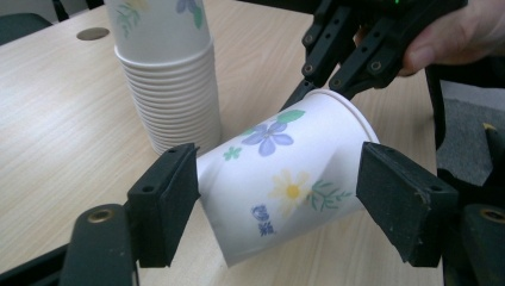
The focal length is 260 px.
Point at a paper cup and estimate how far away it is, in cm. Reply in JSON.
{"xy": [278, 176], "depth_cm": 9.7}
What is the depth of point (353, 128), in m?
0.100
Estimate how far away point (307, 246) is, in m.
0.195
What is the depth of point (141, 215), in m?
0.065
